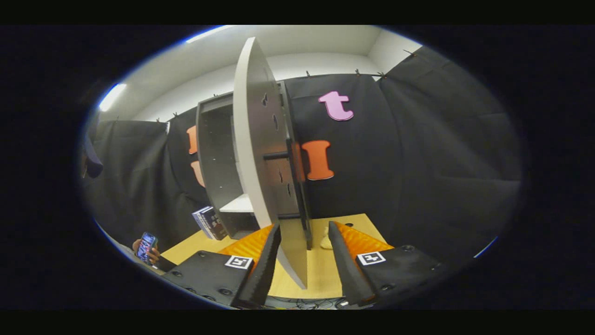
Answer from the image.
The book-like box at (209,222) — depth?

689 mm.

Range to the pale shelf at (239,204)?

660 mm.

Which is the more distant of the spot at pixel (256,256) and the spot at pixel (221,159)?

The spot at pixel (221,159).

How far is the spot at pixel (211,215) from where the picture was taken?

723 mm.

